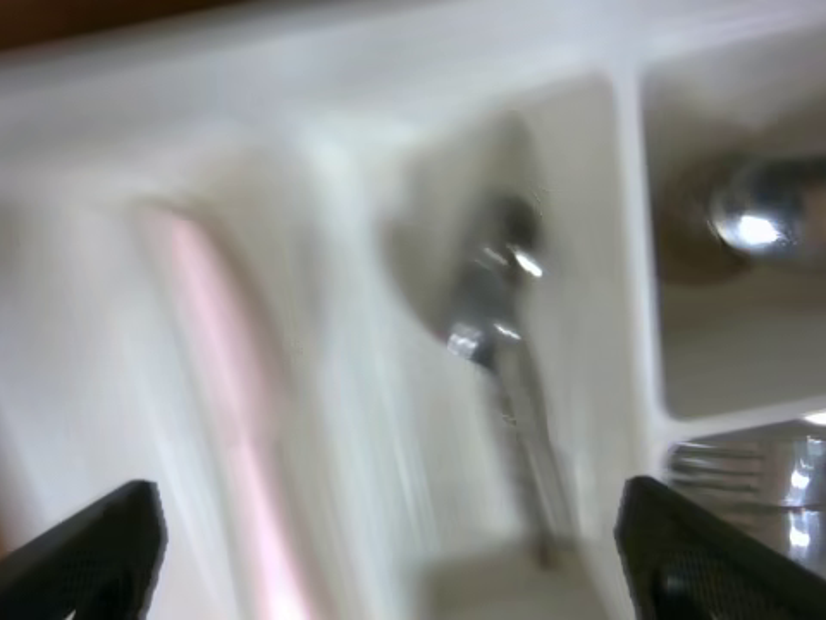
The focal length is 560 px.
Q: Tell me how much farther the gripper must advance to line up with the silver utensil near [780, 471].
1) 18.4 cm 2) 39.6 cm 3) 8.5 cm 4) 4.0 cm
A: 3
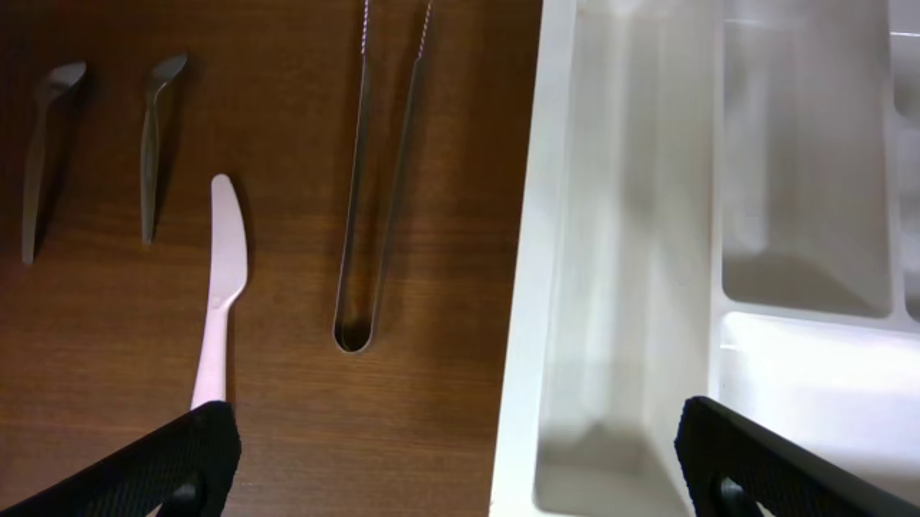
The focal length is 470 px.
Q: Tell me how much farther the gripper must advance to line up with the silver utensil near [65, 76].
1) 54.7 cm 2) 25.0 cm
A: 2
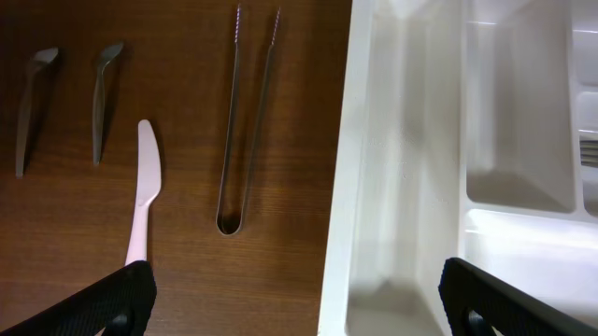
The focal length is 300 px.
Q: Tell me how much farther the gripper must advance to line up with the silver utensil near [44, 56].
1) 50.8 cm 2) 25.2 cm
A: 2
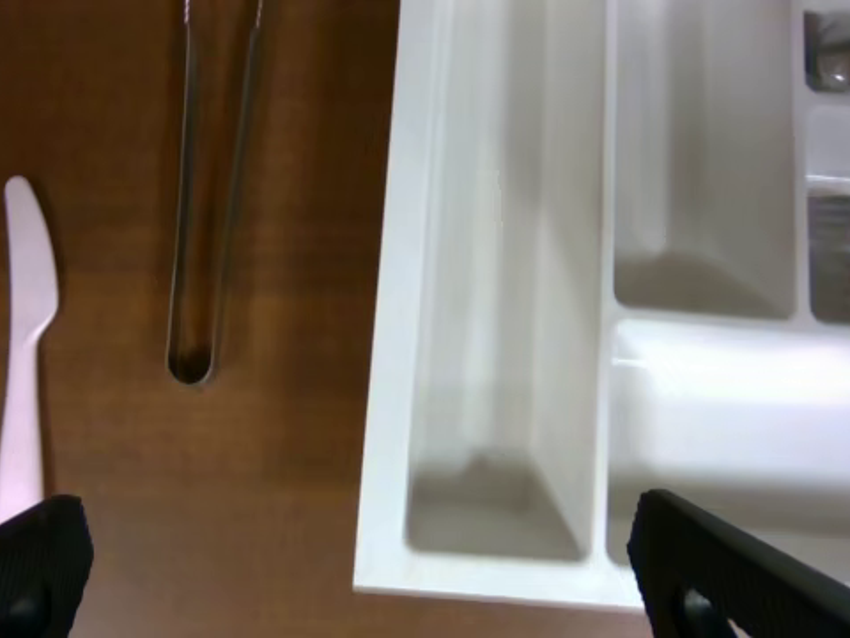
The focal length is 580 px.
Q: Tell me how much farther the gripper must advance to line up with the pale plastic knife near [34, 298].
1) 4.6 cm 2) 2.3 cm 3) 9.1 cm 4) 18.1 cm
A: 4
